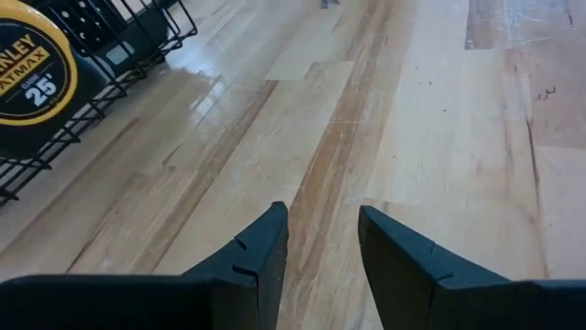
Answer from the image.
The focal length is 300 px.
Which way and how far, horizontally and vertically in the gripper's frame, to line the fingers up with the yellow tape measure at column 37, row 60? 16.6 cm left, then 5.6 cm up
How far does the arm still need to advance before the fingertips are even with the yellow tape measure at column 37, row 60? 9.1 cm
